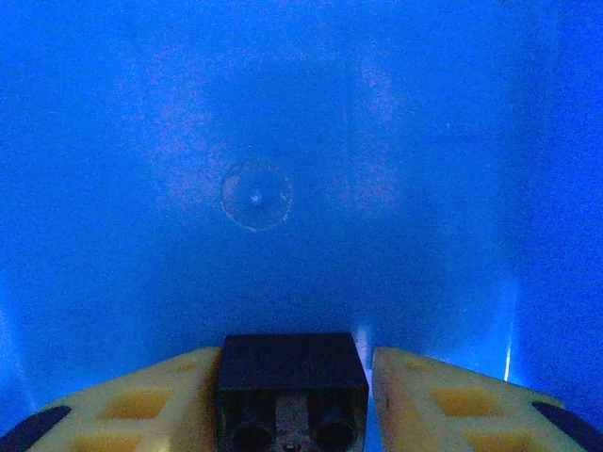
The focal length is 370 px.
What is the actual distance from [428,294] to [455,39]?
0.06 metres

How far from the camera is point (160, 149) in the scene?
7.8 centimetres

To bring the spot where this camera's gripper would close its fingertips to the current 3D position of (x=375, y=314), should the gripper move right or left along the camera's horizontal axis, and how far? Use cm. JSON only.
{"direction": "right", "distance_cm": 1.9}

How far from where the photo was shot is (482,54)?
7.5 centimetres

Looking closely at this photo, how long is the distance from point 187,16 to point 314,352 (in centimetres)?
7.5

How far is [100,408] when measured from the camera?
6.3 cm

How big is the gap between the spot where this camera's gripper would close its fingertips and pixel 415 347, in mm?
30

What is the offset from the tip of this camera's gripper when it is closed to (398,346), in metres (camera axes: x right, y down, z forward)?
(0.025, -0.005, 0.001)

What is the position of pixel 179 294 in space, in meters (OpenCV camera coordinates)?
(-0.028, 0.016, 0.087)

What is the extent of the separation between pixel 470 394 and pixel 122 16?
0.10 metres

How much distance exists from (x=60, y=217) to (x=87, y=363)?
0.04 metres

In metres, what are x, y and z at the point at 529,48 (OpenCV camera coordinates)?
(0.048, -0.037, 0.075)

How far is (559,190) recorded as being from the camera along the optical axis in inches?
3.02

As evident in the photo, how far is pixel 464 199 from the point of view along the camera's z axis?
0.276 ft

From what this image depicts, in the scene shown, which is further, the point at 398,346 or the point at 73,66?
the point at 398,346

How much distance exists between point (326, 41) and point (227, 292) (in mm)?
59

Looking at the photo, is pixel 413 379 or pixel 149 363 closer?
pixel 413 379

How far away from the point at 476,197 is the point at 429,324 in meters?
0.03

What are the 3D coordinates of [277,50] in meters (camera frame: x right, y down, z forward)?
(-0.004, -0.035, 0.073)

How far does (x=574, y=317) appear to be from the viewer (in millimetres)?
75

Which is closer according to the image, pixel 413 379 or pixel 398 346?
pixel 413 379

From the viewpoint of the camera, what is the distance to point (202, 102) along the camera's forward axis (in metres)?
0.08

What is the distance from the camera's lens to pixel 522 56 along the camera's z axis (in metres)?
0.08

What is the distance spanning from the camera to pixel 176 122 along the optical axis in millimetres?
77
